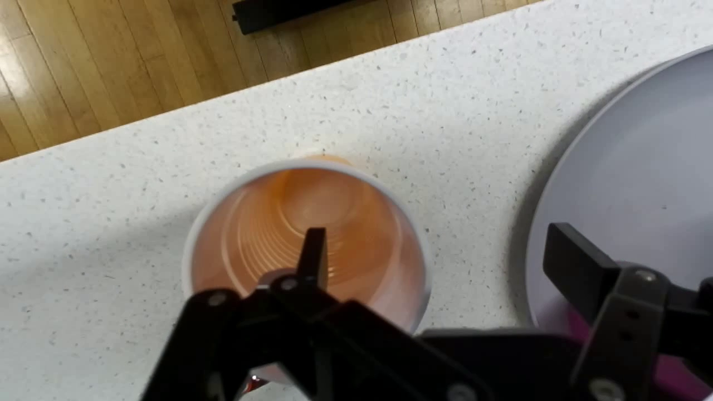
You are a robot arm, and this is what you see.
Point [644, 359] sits 0.08 m from the camera.
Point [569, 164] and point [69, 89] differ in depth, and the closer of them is point [569, 164].
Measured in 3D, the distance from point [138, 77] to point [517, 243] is 1.09 m.
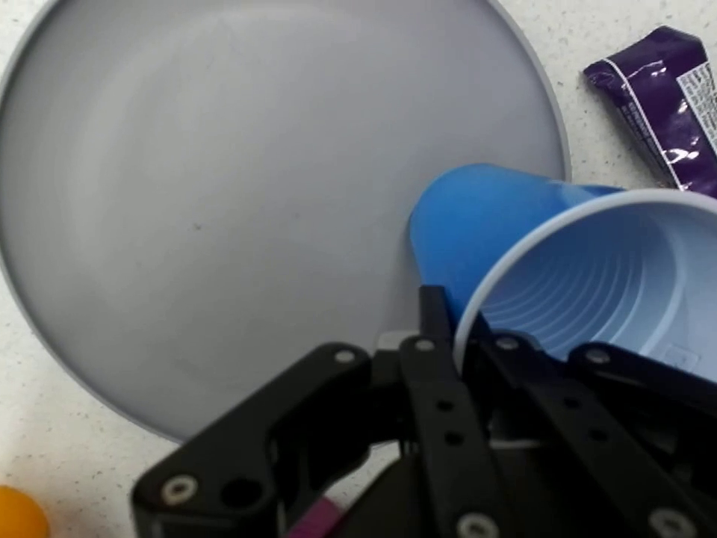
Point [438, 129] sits 0.25 m from the camera.
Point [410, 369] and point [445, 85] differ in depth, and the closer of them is point [410, 369].
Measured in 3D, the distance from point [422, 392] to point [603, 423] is 0.03 m.
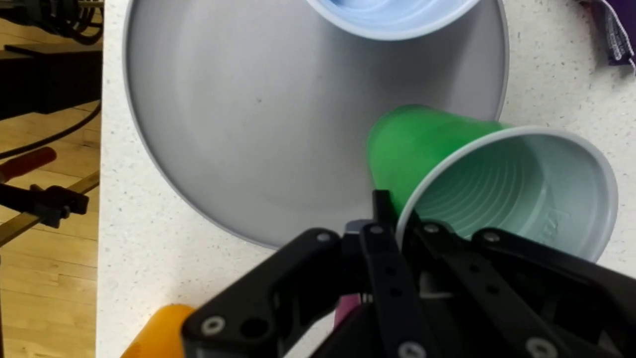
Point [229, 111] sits 0.27 m from the camera.
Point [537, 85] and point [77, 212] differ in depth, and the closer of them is point [537, 85].
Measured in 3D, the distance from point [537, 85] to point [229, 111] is 0.23 m.
